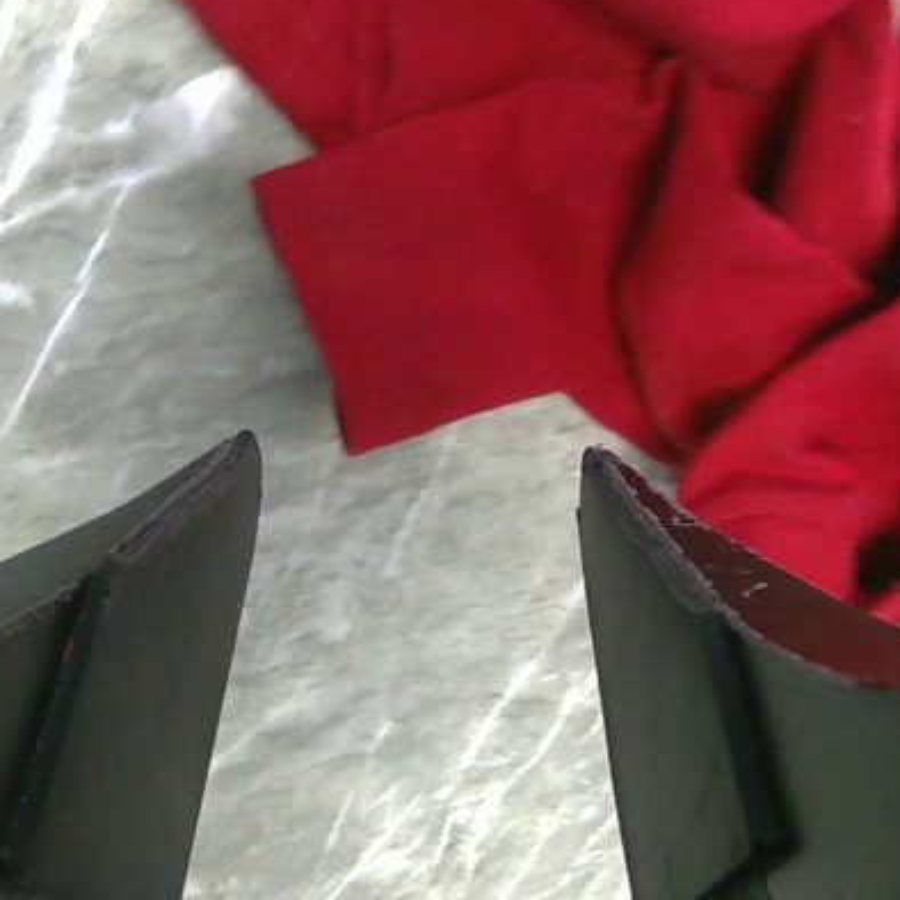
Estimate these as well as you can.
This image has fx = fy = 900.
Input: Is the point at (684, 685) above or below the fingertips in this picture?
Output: Below.
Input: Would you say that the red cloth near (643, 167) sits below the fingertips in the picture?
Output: No.
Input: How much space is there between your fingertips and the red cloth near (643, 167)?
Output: Around 10.9 centimetres.
